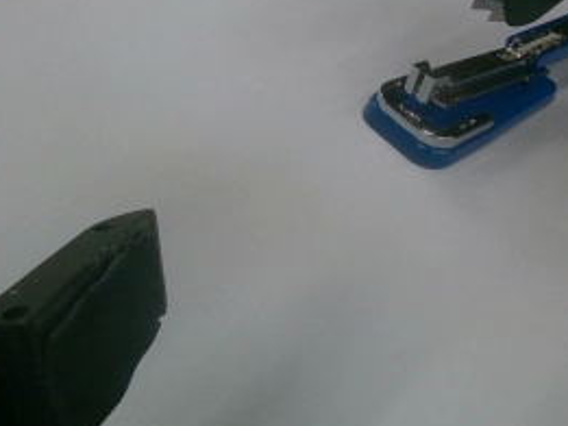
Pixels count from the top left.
Q1. I want to know how far point column 305, row 303 is from the camera. Give it in centimeters.
A1. Approximately 17.7 cm.

Q2. Now find how far point column 297, row 46 is from point column 260, row 405. Give it in centimeters.
A2. Approximately 22.2 cm.

Q3. Relative to the camera, is the blue stapler at column 464, row 98 farther off than point column 375, row 398? Answer yes or no. It may not be in the frame, in which case answer none.
A3. Yes.

